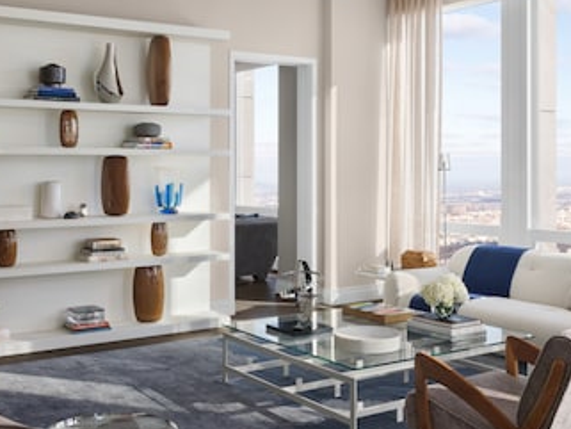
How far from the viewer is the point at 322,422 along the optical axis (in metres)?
4.06

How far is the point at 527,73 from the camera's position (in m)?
6.57

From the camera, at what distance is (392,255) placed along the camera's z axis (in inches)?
298

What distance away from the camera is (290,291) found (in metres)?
4.61

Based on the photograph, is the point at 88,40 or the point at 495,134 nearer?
the point at 88,40

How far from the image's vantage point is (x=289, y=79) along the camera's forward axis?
8.20 metres

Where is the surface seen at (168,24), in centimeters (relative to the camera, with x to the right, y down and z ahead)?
(-95, -154, 621)

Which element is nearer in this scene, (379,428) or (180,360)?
(379,428)

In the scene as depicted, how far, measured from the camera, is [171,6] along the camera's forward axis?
630 centimetres

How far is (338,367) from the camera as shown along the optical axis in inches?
143

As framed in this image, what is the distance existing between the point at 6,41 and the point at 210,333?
2674 millimetres

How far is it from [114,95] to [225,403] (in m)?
2.58

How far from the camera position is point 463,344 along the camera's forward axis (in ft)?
13.2

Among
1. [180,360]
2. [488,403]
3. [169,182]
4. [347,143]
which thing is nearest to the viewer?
[488,403]

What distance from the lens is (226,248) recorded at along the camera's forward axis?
6.68 meters

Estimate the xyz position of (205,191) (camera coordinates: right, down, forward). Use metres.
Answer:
(-0.67, -0.20, 6.50)

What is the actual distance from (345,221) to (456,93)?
5.16 feet

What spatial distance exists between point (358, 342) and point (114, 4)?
356 cm

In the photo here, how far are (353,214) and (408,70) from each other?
4.80ft

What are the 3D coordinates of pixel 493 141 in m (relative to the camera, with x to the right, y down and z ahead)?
(1.83, -0.65, 6.90)

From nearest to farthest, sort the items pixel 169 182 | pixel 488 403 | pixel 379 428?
pixel 488 403 < pixel 379 428 < pixel 169 182

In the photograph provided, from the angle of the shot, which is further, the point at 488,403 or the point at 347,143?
the point at 347,143

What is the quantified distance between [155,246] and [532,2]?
3724mm
